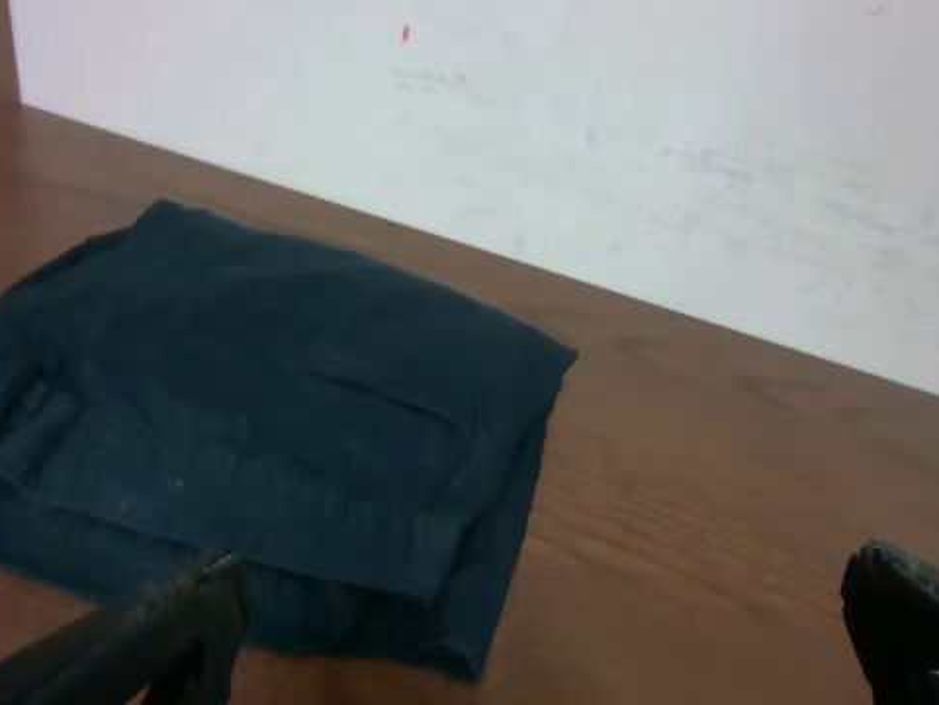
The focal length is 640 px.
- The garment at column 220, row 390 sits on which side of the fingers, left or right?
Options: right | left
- left
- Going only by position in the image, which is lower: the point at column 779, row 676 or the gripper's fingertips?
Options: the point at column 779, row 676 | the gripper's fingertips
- the point at column 779, row 676
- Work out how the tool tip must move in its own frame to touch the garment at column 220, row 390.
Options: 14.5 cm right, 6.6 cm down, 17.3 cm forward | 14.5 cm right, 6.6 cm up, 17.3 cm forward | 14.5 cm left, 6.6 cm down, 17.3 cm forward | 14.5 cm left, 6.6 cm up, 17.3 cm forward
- 14.5 cm left, 6.6 cm down, 17.3 cm forward
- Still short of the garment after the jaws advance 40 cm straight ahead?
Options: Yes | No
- No
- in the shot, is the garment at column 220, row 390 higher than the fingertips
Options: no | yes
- yes
